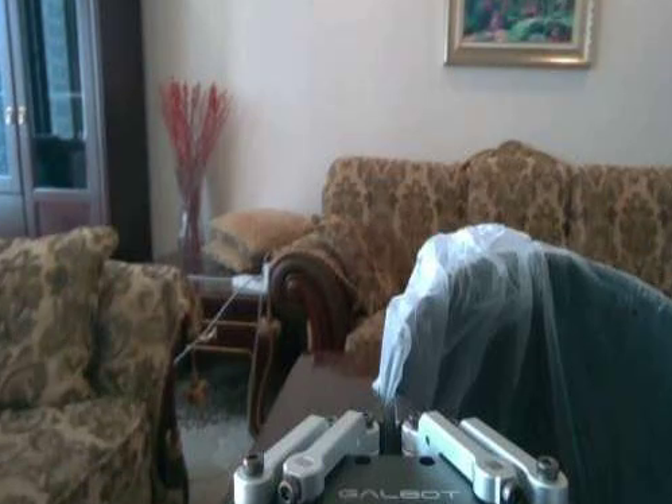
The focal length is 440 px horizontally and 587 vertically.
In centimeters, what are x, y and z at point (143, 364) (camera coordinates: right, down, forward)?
(-52.7, 23.0, 121.5)

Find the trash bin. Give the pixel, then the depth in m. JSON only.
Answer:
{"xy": [626, 404], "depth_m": 0.244}

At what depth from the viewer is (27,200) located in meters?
2.430

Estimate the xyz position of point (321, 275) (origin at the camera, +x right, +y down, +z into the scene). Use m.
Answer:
(-0.061, 0.068, 1.721)

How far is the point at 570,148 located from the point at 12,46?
2.978m

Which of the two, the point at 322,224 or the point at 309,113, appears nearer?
the point at 322,224

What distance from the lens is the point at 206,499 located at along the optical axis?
156.8 cm

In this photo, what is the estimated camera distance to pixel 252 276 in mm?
1951

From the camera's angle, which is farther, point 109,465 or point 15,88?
point 15,88

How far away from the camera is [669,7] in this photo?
2204mm

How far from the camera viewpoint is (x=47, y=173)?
2438 millimetres

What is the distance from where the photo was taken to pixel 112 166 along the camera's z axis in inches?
94.50

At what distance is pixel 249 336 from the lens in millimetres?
1872

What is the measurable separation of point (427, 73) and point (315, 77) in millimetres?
636

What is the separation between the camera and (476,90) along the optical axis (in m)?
2.400

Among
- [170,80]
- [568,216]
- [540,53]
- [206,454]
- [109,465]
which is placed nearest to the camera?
[109,465]

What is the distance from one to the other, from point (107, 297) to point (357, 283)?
915 millimetres

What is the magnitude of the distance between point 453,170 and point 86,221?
1937 millimetres
